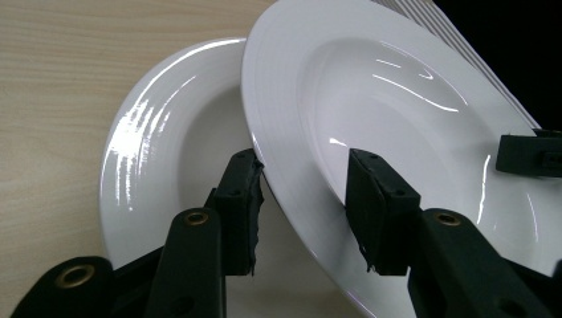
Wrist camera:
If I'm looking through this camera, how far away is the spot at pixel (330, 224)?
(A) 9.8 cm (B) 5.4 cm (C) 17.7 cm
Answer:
A
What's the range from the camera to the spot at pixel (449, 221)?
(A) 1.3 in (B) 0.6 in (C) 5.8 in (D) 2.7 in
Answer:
D
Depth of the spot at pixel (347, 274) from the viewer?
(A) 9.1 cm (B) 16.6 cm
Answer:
A
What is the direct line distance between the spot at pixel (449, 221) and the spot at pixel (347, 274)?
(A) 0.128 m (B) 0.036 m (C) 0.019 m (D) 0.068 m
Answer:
B
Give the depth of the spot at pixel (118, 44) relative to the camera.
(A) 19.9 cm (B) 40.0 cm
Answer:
A
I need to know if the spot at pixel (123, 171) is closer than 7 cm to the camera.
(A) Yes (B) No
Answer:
B
